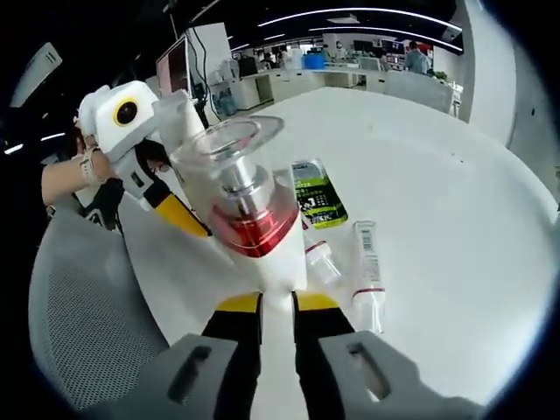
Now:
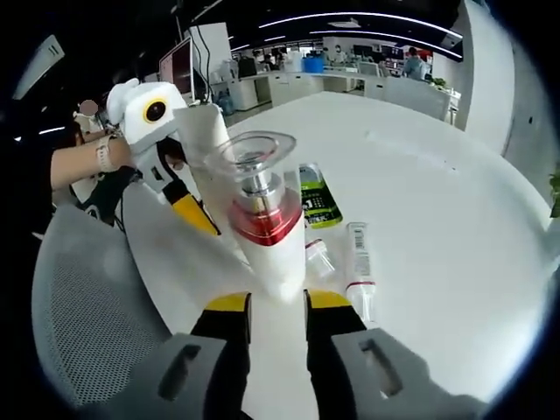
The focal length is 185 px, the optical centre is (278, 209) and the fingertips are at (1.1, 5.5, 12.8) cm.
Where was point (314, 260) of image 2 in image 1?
[317, 264]
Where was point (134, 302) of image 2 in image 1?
[132, 308]
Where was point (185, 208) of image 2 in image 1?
[169, 212]
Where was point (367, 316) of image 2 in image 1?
[376, 326]
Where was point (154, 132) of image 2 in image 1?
[129, 136]
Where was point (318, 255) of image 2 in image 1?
[322, 258]
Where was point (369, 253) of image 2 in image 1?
[378, 255]
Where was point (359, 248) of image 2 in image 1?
[367, 250]
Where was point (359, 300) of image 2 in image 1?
[367, 308]
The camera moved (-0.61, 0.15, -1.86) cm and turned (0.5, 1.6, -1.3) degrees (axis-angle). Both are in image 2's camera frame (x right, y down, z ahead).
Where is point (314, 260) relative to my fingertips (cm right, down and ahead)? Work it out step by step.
Match in image 1: (317, 264)
Lens distortion: small
With the camera's turn undone = (317, 264) rotated by (-0.5, -1.6, 1.3) degrees = (310, 266)
Shift in y = 266 - 260 = 6 px, too small to triangulate
Depth ≈ 18.7 cm
Right of the camera ≈ 3.8 cm
Down from the camera ≈ 5.4 cm
From the fingertips = (right, down, depth) - fingertips = (3.8, 5.4, 18.7) - (1.1, 5.5, 12.8) = (2.7, -0.1, 5.9) cm
Between the fingers? no
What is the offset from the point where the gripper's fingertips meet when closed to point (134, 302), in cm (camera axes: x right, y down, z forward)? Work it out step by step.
Match in image 1: (132, 308)
Lens distortion: too large to triangulate
Depth ≈ 18.5 cm
Right of the camera ≈ -21.5 cm
Down from the camera ≈ 13.9 cm
From the fingertips = (right, down, depth) - fingertips = (-21.5, 13.9, 18.5) - (1.1, 5.5, 12.8) = (-22.6, 8.4, 5.7) cm
Between the fingers? no
